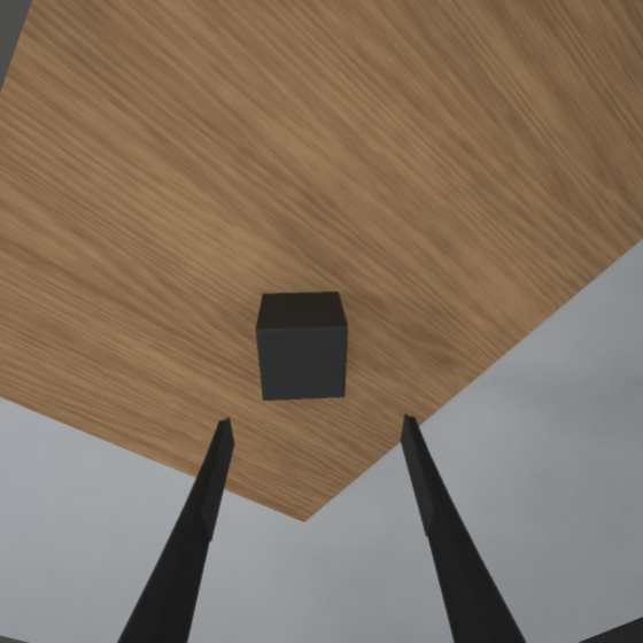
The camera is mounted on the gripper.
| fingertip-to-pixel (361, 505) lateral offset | right by 0.035 metres |
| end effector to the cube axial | 0.030 metres |
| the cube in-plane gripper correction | left by 0.006 metres / up by 0.019 metres |
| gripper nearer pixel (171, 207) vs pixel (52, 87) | pixel (171, 207) |
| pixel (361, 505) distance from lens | 0.283 metres |
